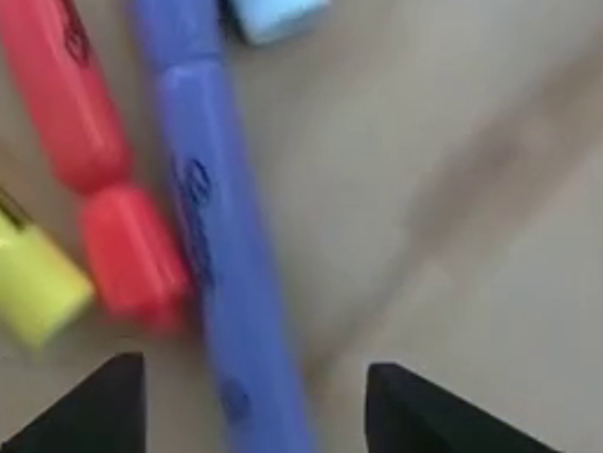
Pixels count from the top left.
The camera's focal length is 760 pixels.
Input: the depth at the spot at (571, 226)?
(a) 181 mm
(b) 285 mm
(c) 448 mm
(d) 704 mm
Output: (a) 181 mm
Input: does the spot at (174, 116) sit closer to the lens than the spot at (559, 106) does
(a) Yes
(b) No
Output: (a) Yes
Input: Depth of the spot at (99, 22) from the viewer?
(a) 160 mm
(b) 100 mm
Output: (a) 160 mm
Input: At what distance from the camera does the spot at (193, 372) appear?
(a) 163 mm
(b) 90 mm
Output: (a) 163 mm
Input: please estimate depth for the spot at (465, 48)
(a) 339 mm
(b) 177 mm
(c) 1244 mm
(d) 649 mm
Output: (b) 177 mm
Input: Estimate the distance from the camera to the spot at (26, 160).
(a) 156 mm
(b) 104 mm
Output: (a) 156 mm
